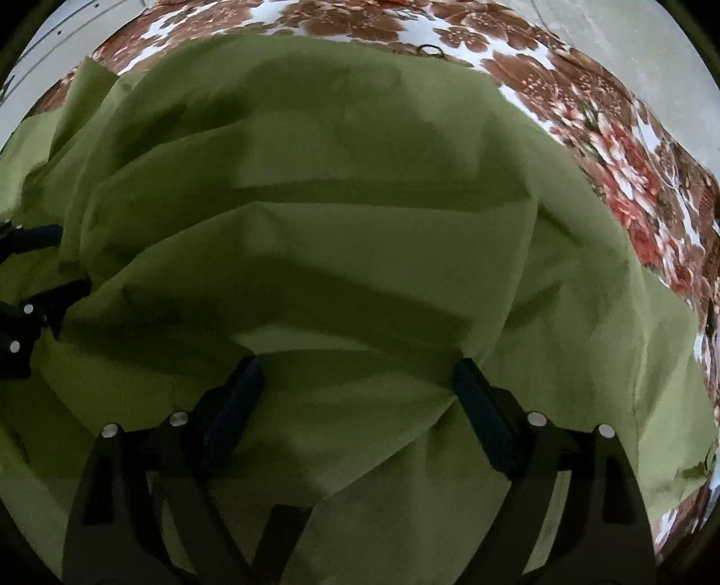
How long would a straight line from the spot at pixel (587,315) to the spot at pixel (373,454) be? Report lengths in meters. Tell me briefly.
Straight line: 0.151 m.
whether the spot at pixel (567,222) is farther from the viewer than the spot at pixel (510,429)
Yes
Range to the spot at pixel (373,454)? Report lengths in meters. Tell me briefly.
It's 0.098 m away.
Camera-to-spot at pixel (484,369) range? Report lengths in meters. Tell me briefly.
Close to 0.116 m.
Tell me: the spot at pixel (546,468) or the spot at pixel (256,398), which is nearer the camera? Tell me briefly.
The spot at pixel (546,468) is closer to the camera.
